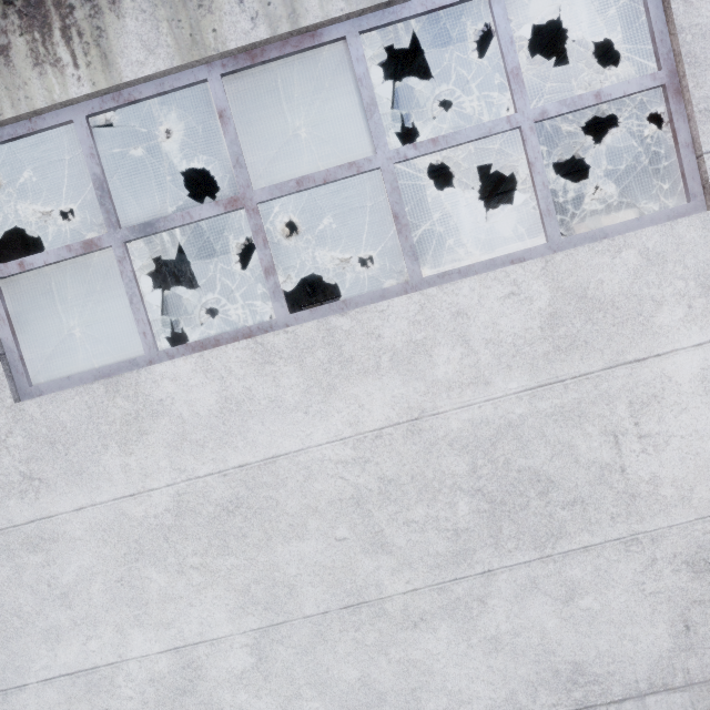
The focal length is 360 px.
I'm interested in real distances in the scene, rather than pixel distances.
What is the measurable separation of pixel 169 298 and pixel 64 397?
583 cm

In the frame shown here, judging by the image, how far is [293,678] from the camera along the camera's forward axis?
2928 millimetres

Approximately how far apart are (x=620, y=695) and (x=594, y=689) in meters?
0.22

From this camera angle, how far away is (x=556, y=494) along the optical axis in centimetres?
279

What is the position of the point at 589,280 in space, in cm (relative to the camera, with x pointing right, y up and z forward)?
(178, 57, 269)

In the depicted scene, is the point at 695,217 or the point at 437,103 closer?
the point at 695,217

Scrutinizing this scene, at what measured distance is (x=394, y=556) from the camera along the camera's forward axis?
285cm

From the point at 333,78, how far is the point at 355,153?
2.88 metres

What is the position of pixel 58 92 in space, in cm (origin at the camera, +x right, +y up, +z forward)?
(-225, 199, 269)

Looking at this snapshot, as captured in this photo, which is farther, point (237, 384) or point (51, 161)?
point (51, 161)

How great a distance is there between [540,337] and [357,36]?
105 inches

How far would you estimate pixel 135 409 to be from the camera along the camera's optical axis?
282 centimetres

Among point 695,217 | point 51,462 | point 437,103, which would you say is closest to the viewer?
point 695,217

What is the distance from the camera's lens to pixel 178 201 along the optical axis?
296 inches

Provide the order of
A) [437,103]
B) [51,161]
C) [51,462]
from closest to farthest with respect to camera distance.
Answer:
[51,462], [51,161], [437,103]

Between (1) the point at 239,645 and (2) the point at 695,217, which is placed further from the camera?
(1) the point at 239,645

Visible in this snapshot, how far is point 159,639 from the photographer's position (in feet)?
9.62

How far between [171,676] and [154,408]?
2246 mm

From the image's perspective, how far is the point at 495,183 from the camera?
41.6ft

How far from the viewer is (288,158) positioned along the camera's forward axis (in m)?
7.05

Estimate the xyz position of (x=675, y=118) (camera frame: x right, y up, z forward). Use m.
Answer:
(2.40, 1.78, 2.67)

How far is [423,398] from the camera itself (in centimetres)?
277

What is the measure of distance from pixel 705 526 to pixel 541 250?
8.25 ft
